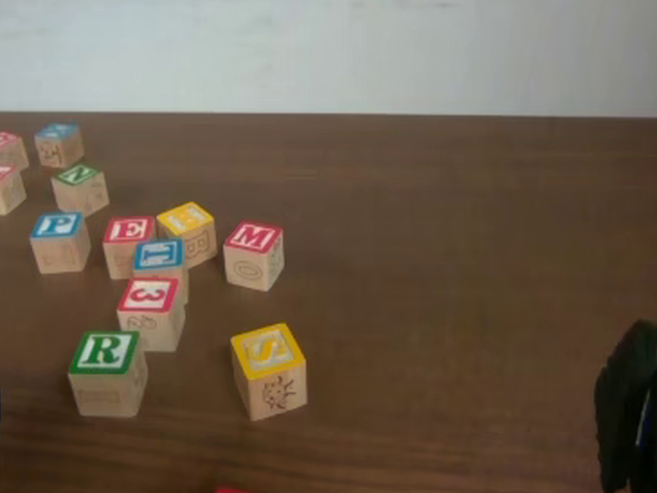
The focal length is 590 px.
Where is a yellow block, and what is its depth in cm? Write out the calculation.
Position in the image: (269, 353)
Opposite edges: (240, 359), (295, 342)
Size in pixels = sqrt((295 - 240)^2 + (359 - 342)^2) = 58 px
Real size ≈ 2.9 cm
Distance = focal length * real size / size in pixels = 590 * 2.9 / 58 = 29.5 cm
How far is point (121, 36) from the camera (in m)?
0.619
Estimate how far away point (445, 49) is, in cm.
58.1
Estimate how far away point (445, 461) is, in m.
0.269
